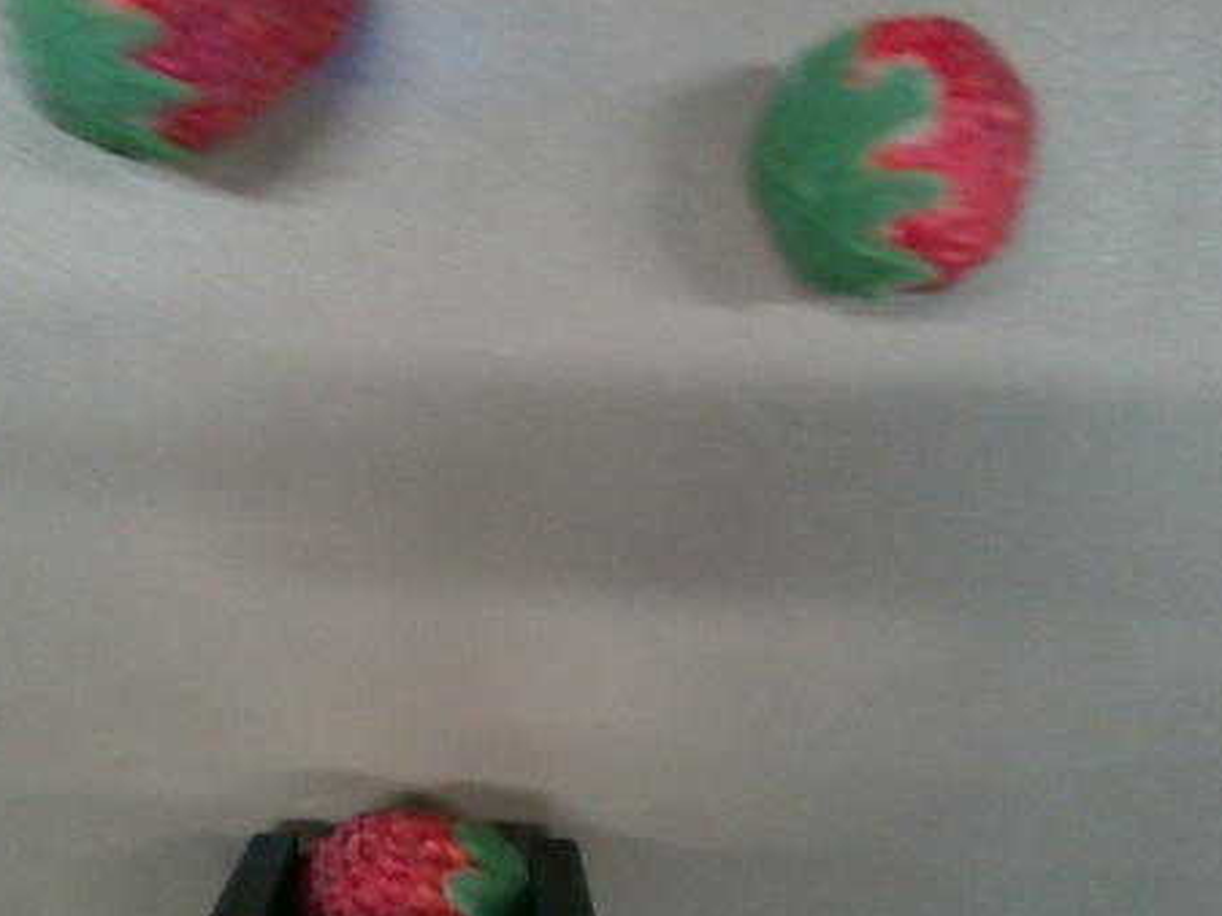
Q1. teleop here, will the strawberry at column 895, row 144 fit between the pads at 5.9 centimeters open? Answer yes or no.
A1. Yes

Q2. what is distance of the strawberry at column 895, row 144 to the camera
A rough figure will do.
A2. About 11 centimeters

